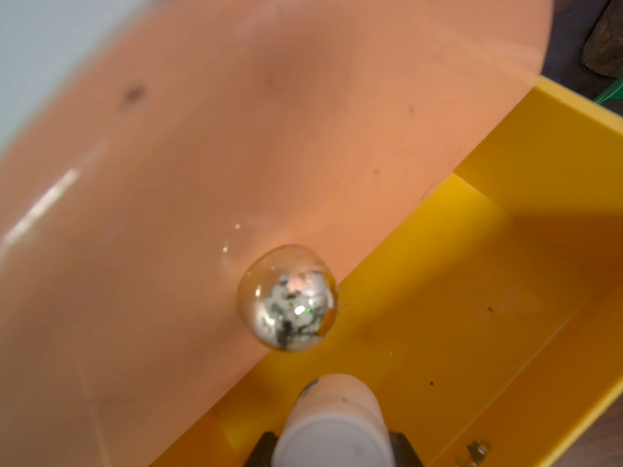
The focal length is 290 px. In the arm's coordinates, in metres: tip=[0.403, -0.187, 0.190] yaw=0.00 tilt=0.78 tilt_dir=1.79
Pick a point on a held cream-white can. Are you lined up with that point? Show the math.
Held cream-white can: at (329, 408)
Where the gripper would land if lowered straight down: (330, 439)
Gap right in the image ≈ 0.005 m
Gap up in the image ≈ 0.011 m
Image right, in the arm's axes = (cos(yaw), sin(yaw)) = (cos(0.00), sin(0.00)) = (1.000, 0.000)
Image up, in the arm's axes = (-sin(yaw), cos(yaw)) = (0.000, 1.000)
Move = gap right × image right + gap up × image up = 0.005 × (1.000, 0.000) + 0.011 × (0.000, 1.000) = (0.005, 0.011) m
New position = tip + move = (0.403, -0.187) + (0.005, 0.011) = (0.408, -0.176) m
Distance to move = √(0.005² + 0.011²) = 0.012 m
Lined up (within 0.02 m)? 0.012 < 0.02, so yes
